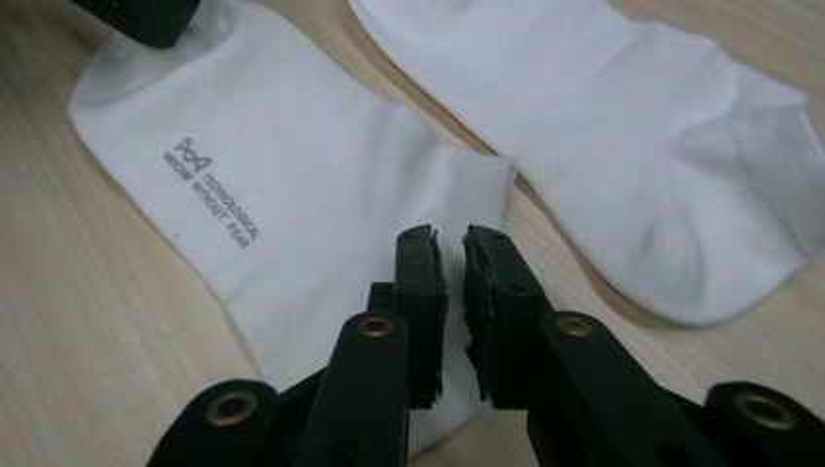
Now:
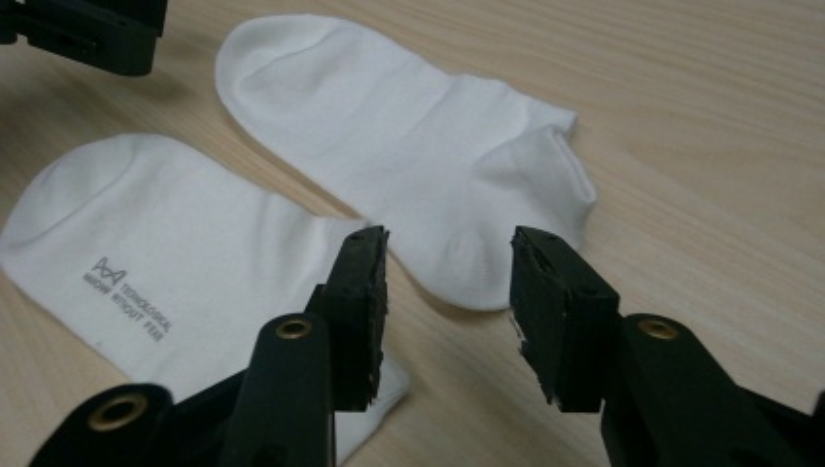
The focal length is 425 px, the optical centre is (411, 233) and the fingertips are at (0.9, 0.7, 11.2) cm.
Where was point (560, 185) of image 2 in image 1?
[807, 186]
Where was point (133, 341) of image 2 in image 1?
[214, 241]
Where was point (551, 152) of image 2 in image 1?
[801, 143]
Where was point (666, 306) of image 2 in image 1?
out of view
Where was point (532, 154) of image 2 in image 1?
[766, 141]
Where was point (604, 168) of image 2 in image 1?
out of view
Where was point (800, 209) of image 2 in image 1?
out of view
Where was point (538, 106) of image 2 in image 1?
[754, 78]
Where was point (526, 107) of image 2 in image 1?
[736, 78]
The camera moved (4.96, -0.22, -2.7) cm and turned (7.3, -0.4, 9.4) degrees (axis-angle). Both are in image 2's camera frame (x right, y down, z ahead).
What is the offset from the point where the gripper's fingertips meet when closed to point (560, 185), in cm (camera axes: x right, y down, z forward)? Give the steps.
Match in image 1: (807, 186)
Lens distortion: small
With the camera's turn undone = (807, 186) rotated by (-7.3, 0.4, -9.4) degrees = (798, 176)
Parallax in x = 798 − 560 = 238 px
Pixels from centre = 798 − 411 = 387 px
Depth = (focal length × move right − pixels from centre × move ahead) / parallax = (425 × 4.96 − 387 × (-2.7)) / 238 = (2108 − (-1044.9)) / 238 = 3152.9 / 238 = 13.2 cm
Right of the camera = (x − centre x) × depth / focal length = (560 − 411) × 13.2 / 425 = 4.6 cm
Down from the camera = (y − centre y) × depth / focal length = (185 − 233) × 13.2 / 425 = -1.5 cm
From the fingertips = (right, down, depth) − fingertips = (4.6, -1.5, 13.2) − (0.9, 0.7, 11.2) = (3.7, -2.2, 2.0) cm
Between the fingers? no
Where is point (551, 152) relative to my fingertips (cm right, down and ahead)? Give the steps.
Match in image 1: (801, 143)
Lens distortion: small
With the camera's turn undone = (801, 143) rotated by (-7.3, 0.4, -9.4) degrees = (780, 137)
Parallax in x = 780 − 551 = 229 px
Pixels from centre = 780 − 411 = 369 px
Depth = (focal length × move right − pixels from centre × move ahead) / parallax = (425 × 4.96 − 369 × (-2.7)) / 229 = (2108 − (-996.3)) / 229 = 3104.3 / 229 = 13.6 cm
Right of the camera = (x − centre x) × depth / focal length = (551 − 411) × 13.6 / 425 = 4.5 cm
Down from the camera = (y − centre y) × depth / focal length = (152 − 233) × 13.6 / 425 = -2.6 cm
From the fingertips = (right, down, depth) − fingertips = (4.5, -2.6, 13.6) − (0.9, 0.7, 11.2) = (3.6, -3.3, 2.4) cm
Between the fingers? no
